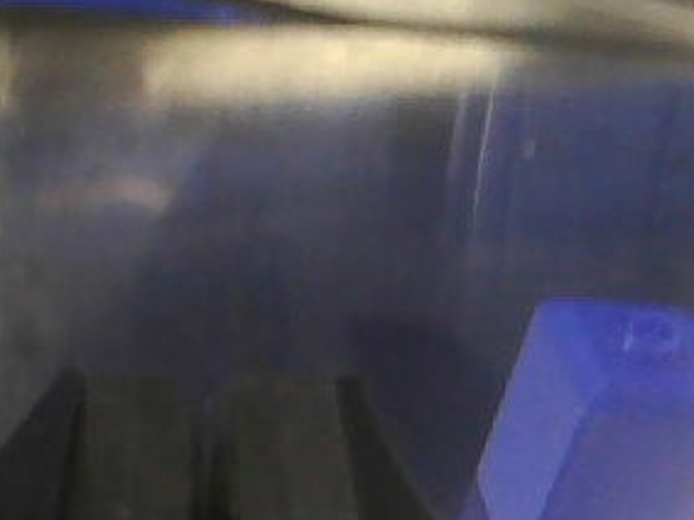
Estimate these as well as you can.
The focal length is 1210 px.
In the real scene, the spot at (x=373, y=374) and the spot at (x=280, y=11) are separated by 27.7 cm, point to point.
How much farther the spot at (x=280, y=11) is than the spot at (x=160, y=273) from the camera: 20.0 cm.
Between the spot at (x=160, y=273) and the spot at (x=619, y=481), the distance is 17.7 cm.
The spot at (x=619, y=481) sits 32.7 cm from the camera.
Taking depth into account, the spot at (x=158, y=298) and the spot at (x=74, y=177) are 7.8 cm apart.
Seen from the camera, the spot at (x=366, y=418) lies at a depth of 11.1 cm.
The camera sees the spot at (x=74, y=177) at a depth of 46.8 cm.
